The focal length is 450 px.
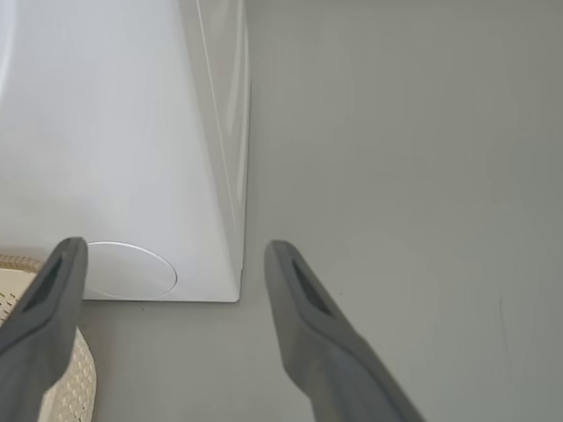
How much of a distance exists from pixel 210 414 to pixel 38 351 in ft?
1.219

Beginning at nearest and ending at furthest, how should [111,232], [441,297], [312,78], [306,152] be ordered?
[111,232] → [441,297] → [306,152] → [312,78]

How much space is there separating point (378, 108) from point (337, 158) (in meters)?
0.110

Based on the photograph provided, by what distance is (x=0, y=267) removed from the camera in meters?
0.344

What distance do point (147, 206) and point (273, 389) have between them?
202 millimetres

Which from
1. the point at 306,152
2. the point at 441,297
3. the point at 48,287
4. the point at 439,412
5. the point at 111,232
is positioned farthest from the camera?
the point at 306,152

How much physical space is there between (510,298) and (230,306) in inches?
9.89

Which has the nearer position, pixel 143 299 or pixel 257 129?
pixel 143 299

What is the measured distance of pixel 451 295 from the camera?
47.0 cm

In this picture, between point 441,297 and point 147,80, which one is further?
point 441,297

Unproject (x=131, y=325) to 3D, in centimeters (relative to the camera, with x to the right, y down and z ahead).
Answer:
(-15.2, 12.0, 44.9)

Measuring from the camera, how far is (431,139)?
601 mm

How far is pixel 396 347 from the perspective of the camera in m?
0.438

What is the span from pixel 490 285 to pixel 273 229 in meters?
0.206

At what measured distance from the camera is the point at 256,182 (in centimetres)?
56.6

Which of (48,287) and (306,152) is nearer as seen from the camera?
(48,287)

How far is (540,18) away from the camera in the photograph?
2.468 ft

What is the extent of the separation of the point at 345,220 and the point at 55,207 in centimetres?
31.8

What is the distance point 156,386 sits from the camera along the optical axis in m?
0.412

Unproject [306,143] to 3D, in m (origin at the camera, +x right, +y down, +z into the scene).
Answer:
(0.032, -0.088, 0.607)

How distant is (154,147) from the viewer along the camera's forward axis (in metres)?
0.278

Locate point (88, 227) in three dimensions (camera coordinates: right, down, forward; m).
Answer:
(-0.155, 0.016, 0.344)

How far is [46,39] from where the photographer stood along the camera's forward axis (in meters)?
0.212
